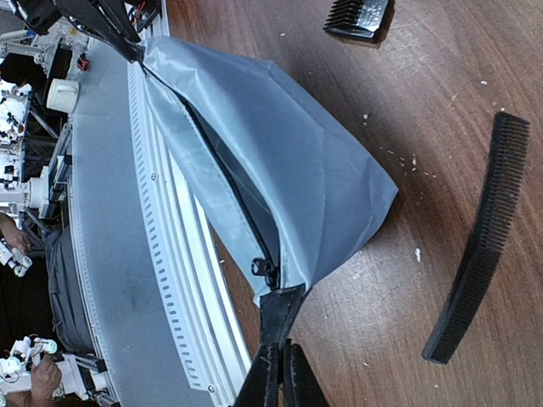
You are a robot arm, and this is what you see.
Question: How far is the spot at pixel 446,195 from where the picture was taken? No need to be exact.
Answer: 16 cm.

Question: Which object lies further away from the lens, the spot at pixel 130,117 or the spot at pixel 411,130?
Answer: The spot at pixel 130,117.

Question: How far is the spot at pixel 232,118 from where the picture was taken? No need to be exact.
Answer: 12 cm.

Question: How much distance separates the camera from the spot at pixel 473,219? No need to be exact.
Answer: 15 cm.

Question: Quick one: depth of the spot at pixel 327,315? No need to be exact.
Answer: 21 cm.

